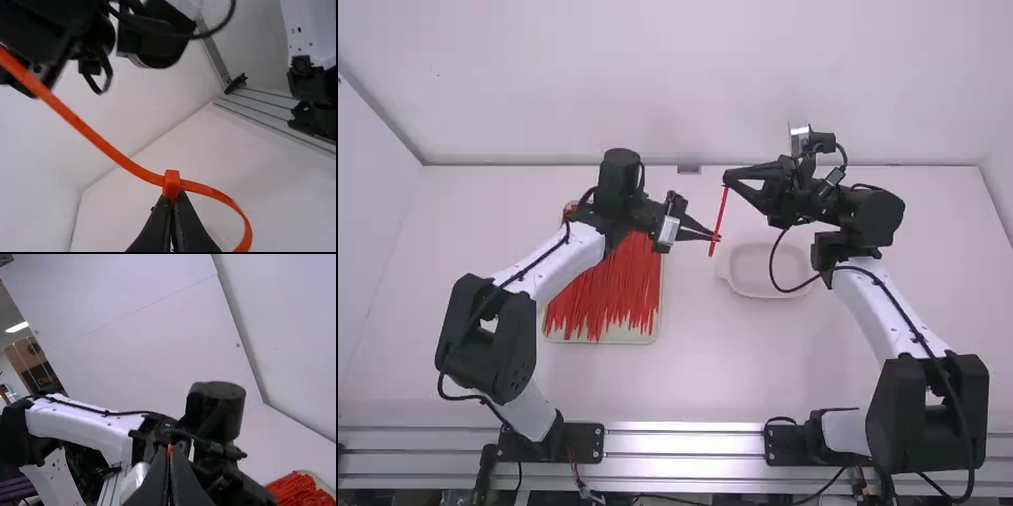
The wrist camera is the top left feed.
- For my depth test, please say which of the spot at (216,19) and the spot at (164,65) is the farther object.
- the spot at (216,19)
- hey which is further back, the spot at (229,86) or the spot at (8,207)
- the spot at (229,86)
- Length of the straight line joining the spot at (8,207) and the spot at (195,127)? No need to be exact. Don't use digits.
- sixty-two centimetres
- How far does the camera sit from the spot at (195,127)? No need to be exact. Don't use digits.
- eighty centimetres
